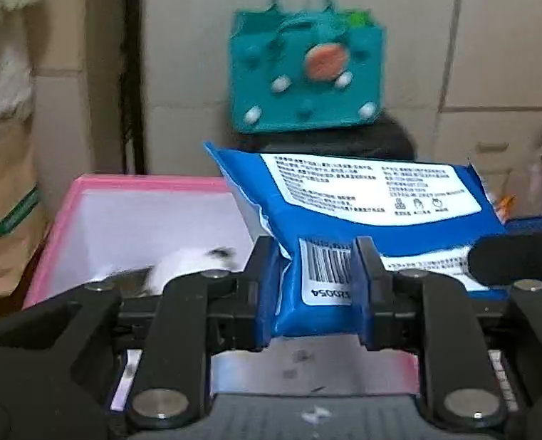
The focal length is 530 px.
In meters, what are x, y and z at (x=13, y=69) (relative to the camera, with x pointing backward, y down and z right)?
(-1.111, -0.328, -0.611)

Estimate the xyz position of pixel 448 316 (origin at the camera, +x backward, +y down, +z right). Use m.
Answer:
(-0.090, 0.018, 0.031)

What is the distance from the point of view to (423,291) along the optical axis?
0.344 feet

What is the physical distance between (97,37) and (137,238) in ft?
3.197

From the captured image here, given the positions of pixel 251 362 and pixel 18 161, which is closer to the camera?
pixel 251 362

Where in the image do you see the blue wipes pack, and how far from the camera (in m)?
[348,195], 0.194 m

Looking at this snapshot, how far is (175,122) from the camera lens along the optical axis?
118.1 centimetres

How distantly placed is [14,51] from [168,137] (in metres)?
0.425

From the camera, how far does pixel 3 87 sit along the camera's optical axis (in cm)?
110.6

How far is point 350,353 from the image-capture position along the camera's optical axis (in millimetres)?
351

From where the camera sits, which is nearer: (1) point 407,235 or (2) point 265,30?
(1) point 407,235

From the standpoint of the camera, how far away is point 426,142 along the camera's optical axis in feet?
4.250

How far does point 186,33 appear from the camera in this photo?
106.9cm

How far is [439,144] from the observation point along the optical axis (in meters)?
1.303

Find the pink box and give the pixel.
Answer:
(77, 213)

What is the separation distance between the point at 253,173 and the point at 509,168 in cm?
136.5

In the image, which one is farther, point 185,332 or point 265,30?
point 265,30

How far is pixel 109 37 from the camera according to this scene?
1.268 m

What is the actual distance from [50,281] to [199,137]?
92.7 centimetres
